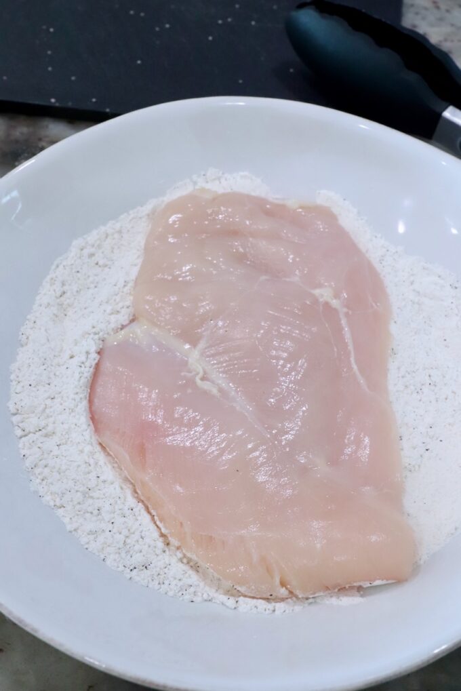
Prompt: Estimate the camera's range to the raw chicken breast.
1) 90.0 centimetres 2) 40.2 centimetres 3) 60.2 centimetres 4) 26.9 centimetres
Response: 2) 40.2 centimetres

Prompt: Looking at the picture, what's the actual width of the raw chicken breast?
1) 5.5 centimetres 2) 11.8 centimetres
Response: 2) 11.8 centimetres

